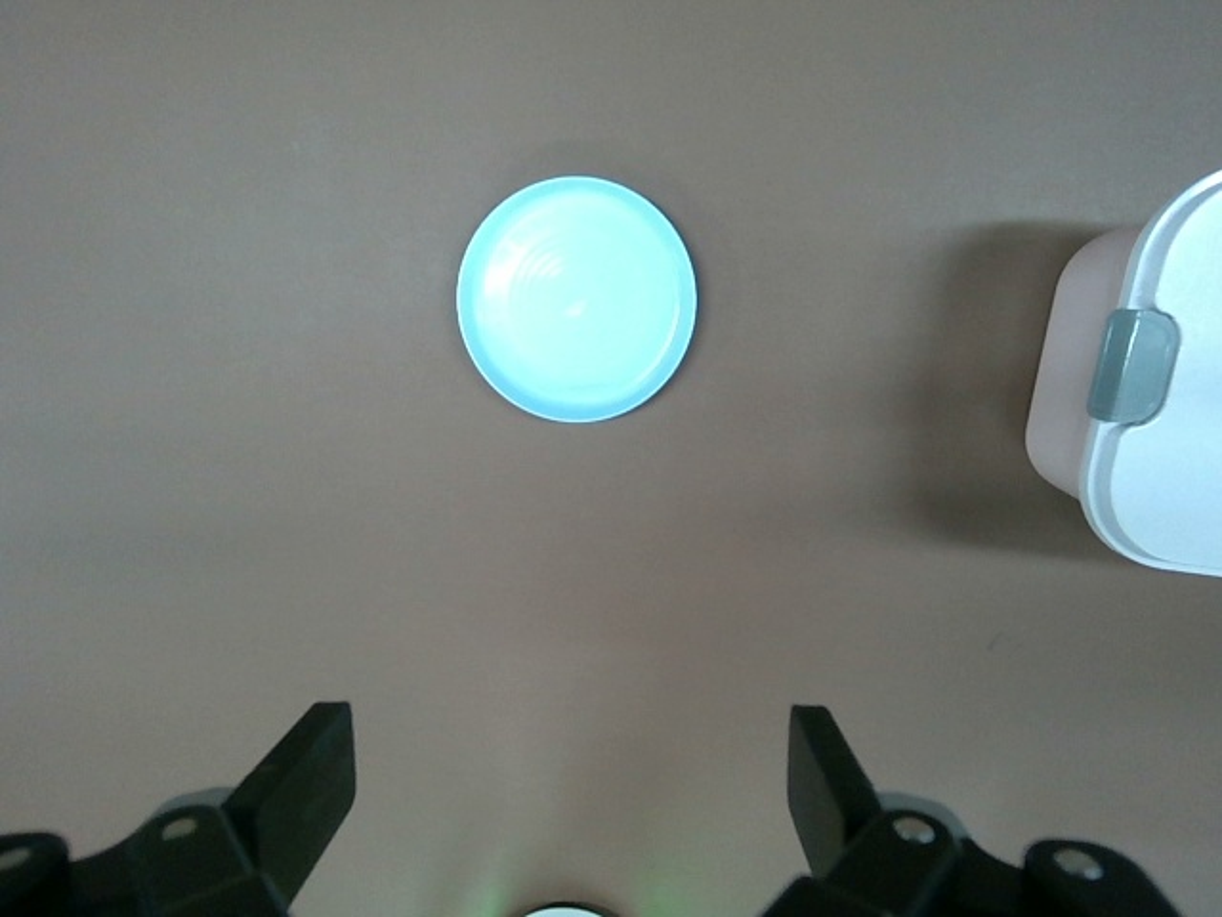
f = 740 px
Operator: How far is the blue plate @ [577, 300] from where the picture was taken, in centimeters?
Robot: It's about 58.1 cm away.
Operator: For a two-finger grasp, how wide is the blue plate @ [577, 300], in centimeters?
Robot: Something like 18.7 cm.
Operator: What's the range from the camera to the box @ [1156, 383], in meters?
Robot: About 0.421 m.
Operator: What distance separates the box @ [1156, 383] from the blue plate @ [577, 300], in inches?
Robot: I get 15.2 in.
